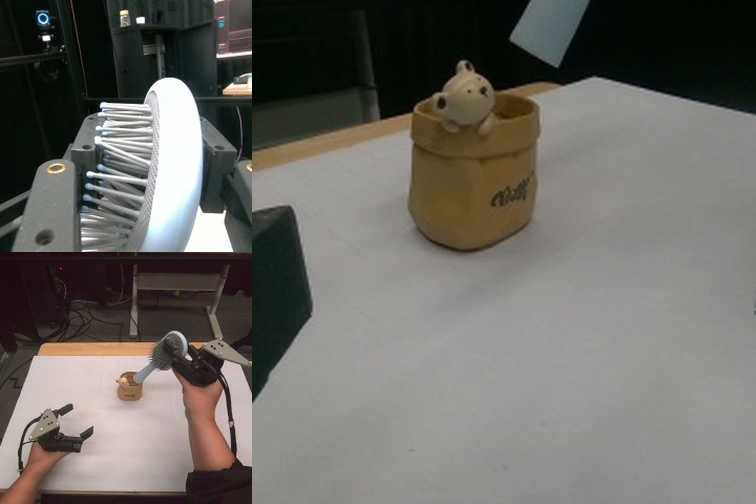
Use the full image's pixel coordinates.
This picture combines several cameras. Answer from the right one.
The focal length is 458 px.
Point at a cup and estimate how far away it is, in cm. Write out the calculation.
Pixel: (473, 177)
Edge pixels: (469, 251), (477, 73)
Apparent size = √((477 − 469)² + (251 − 73)²) = 178 px
Physical size ≈ 10.0 cm
Depth = focal length × physical size / apparent size = 458 × 10.0 / 178 = 25.7 cm
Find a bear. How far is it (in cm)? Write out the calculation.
Pixel: (461, 95)
Edge pixels: (444, 125), (489, 81)
Apparent size = √((489 − 444)² + (125 − 81)²) = 63 px
Physical size ≈ 3.2 cm
Depth = focal length × physical size / apparent size = 458 × 3.2 / 63 = 23.3 cm
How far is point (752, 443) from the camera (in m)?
0.174
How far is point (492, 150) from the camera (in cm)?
25.0
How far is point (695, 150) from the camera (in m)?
0.443
